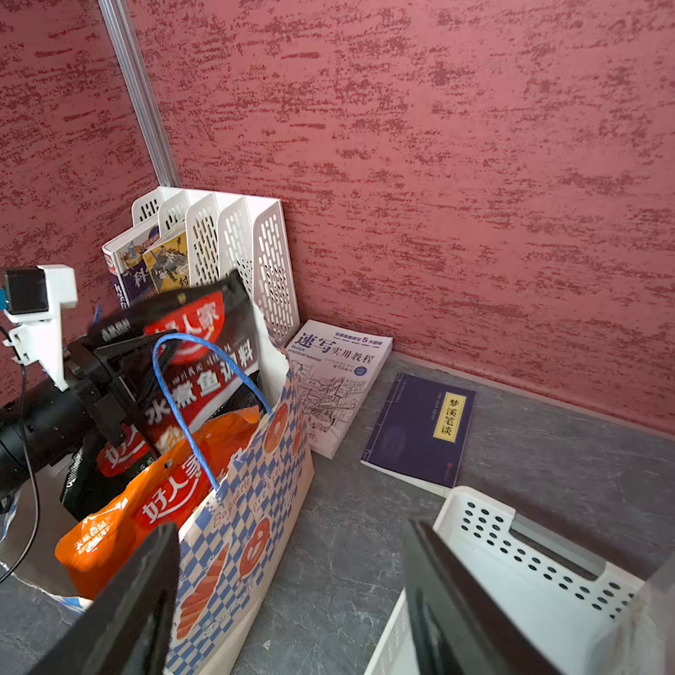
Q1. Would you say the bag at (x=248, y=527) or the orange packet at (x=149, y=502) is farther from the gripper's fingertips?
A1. The bag

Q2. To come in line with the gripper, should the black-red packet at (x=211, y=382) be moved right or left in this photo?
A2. Right

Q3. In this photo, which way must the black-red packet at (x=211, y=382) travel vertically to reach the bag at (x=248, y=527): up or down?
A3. Down

